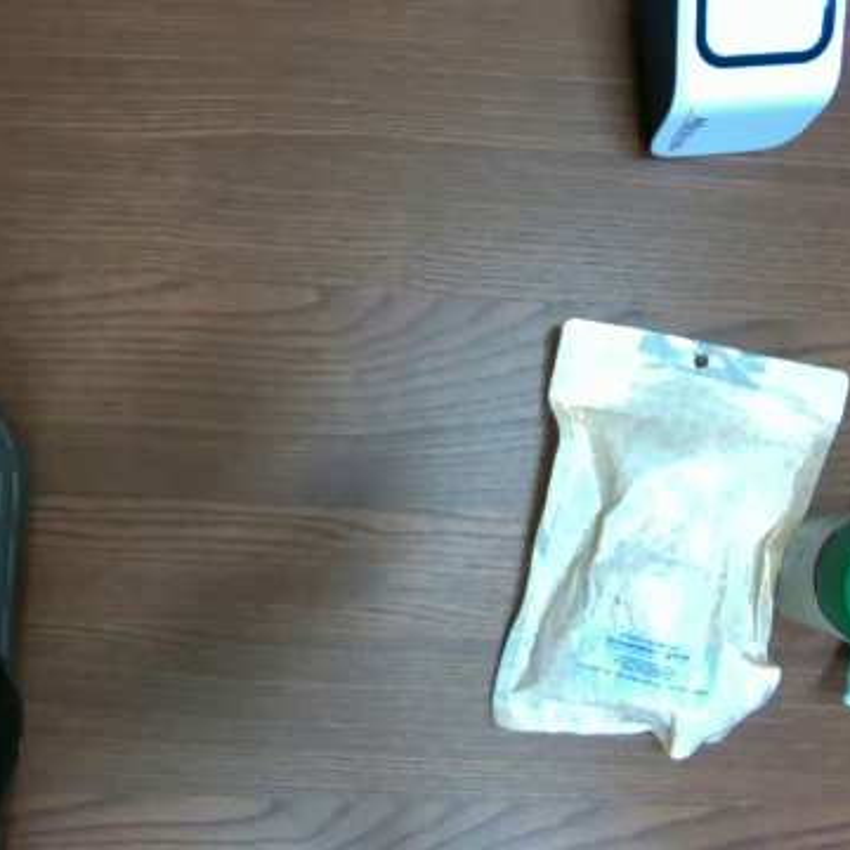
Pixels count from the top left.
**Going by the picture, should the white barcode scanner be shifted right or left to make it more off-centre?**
Right.

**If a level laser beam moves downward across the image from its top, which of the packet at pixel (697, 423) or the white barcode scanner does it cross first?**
The white barcode scanner.

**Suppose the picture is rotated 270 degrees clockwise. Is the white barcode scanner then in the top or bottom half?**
Top.

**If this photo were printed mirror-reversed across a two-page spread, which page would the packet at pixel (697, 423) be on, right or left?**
Left.

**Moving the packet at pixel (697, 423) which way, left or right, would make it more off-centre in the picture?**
Right.

